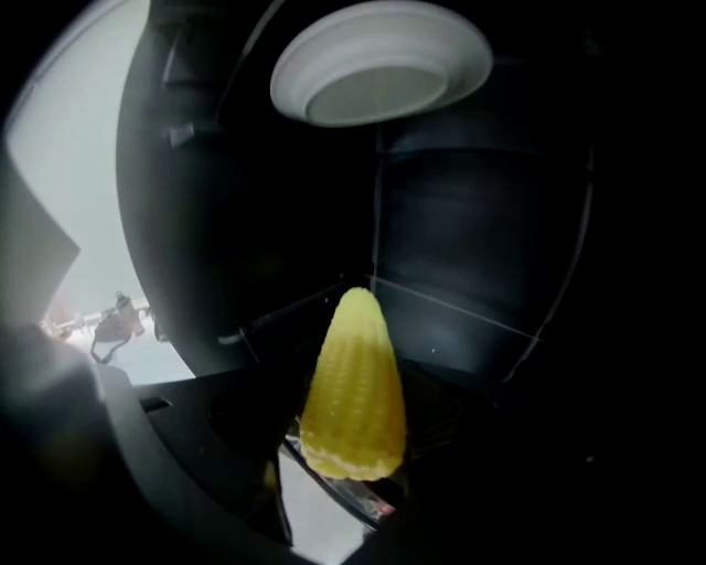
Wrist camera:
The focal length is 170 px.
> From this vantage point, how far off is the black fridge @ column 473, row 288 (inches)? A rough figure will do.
8 inches
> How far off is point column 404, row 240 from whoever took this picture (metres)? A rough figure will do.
0.25 metres
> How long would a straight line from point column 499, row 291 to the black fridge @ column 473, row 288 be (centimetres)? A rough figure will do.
3 centimetres
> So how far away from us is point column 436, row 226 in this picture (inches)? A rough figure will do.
8 inches
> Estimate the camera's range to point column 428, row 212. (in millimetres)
211 millimetres
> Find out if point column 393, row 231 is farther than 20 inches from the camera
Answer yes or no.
no
